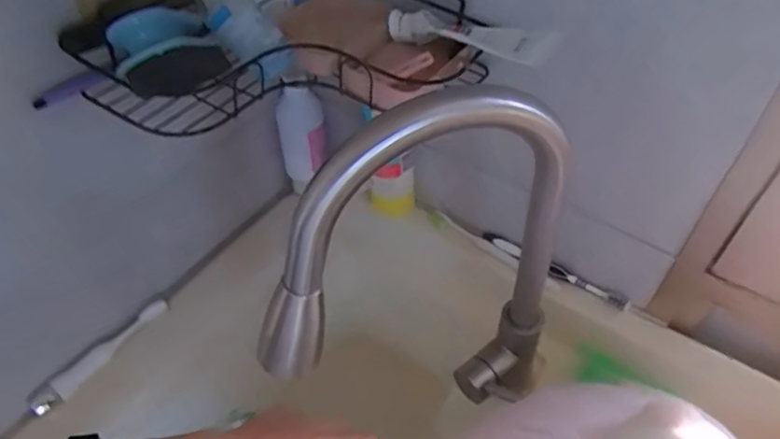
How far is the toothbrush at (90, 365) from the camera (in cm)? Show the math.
Edge pixels: (30, 410), (168, 306)
Physical size across the line of sight ≈ 19.6 cm
Size in pixels = √((168 − 30)² + (410 − 306)²) = 173 px
Focal length ≈ 590 px
Distance from the camera = focal length × physical size ÷ size in pixels = 590 × 19.6 ÷ 173 = 66.8 cm
